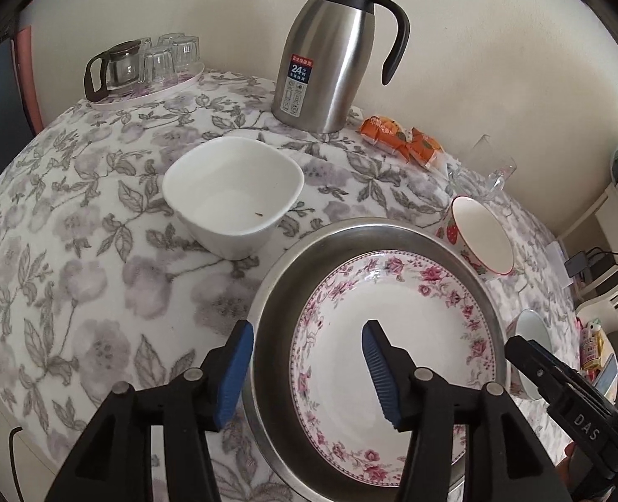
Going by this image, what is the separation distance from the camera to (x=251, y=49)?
1.366 ft

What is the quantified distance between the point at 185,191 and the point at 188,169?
0.020m

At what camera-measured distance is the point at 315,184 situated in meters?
0.301

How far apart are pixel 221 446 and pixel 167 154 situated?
0.306 metres

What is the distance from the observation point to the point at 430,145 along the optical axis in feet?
1.212

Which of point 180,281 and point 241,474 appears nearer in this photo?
point 241,474

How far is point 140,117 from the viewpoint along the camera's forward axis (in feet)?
1.015

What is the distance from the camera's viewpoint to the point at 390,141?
36.4 cm

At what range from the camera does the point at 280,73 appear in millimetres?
314

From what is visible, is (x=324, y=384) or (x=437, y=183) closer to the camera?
(x=324, y=384)

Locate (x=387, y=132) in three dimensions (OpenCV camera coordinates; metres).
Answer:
(0.125, -0.190, 0.361)

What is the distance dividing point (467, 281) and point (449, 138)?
42.8cm

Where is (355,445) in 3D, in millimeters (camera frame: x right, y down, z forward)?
(32, 128, 130)

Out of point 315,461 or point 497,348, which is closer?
point 315,461

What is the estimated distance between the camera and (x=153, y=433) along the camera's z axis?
0.129 metres

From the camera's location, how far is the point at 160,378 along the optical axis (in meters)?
0.154

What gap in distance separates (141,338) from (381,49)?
588 millimetres
